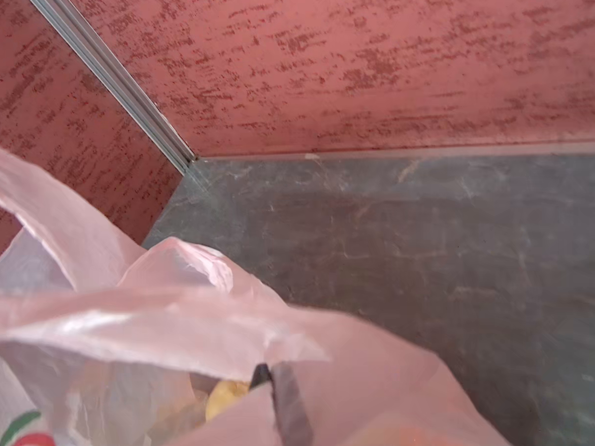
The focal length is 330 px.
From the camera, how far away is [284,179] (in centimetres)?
52.3

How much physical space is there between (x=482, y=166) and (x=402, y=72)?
0.451 feet

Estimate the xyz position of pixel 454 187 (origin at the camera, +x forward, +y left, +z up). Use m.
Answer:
(0.402, -0.180, 0.041)

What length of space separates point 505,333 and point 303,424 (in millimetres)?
295

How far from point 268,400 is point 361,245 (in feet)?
1.104

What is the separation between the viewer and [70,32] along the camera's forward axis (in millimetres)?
475

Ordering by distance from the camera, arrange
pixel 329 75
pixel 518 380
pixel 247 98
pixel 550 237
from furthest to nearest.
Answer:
pixel 247 98 > pixel 329 75 > pixel 550 237 > pixel 518 380

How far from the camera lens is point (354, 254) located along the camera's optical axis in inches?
15.97

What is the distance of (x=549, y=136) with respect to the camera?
38.8cm

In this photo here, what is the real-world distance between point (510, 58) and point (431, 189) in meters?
0.145

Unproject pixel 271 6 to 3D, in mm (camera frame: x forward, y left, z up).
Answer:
(367, 31, 235)

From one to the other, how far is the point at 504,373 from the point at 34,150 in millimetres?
630

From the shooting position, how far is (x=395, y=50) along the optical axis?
0.366 metres

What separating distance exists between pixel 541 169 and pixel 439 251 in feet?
0.445

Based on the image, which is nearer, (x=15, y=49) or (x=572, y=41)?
(x=572, y=41)

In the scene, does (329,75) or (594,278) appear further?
(329,75)

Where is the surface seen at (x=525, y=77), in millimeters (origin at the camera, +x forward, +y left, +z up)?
(351, -230, 140)

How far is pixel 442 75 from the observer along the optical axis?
37.4 centimetres

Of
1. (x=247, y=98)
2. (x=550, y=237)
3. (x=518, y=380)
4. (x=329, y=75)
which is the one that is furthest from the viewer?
(x=247, y=98)

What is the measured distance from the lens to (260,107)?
510mm

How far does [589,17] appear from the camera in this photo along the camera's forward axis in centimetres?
29.1

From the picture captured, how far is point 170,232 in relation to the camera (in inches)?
22.23

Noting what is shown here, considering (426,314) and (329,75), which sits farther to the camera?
(329,75)
